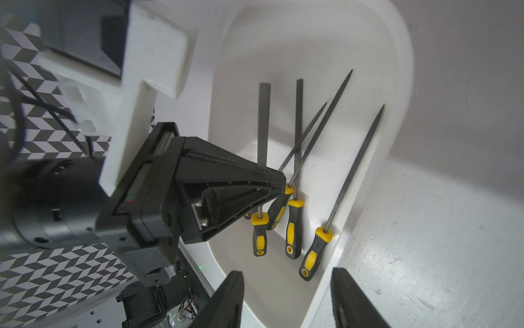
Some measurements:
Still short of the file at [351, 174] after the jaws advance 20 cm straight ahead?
No.
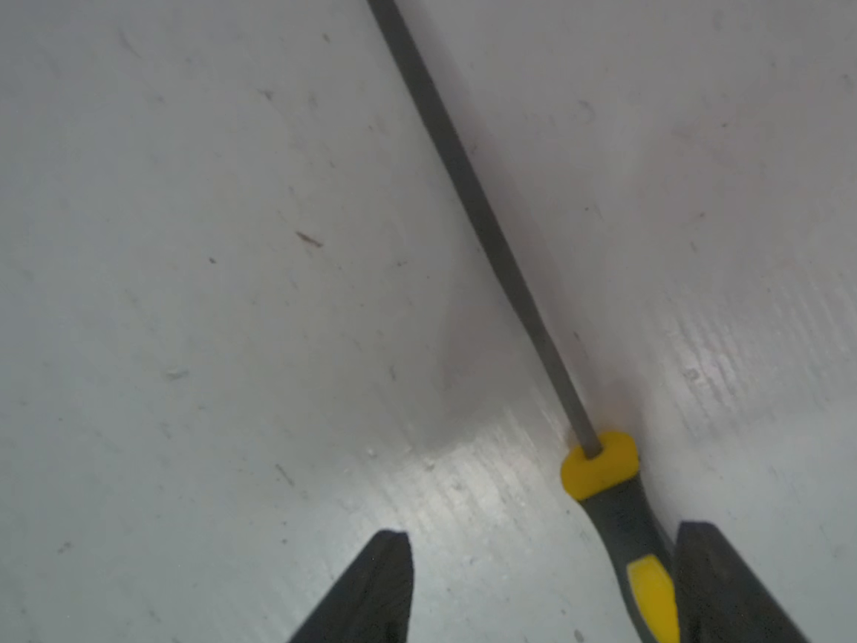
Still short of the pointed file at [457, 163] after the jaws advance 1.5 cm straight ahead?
Yes.
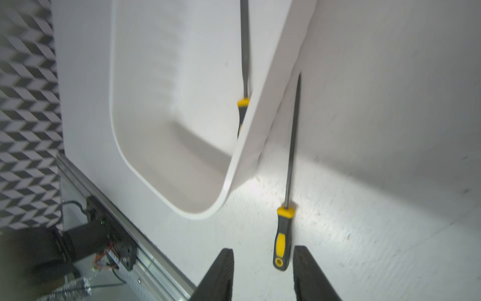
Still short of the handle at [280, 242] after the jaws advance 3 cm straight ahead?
Yes.
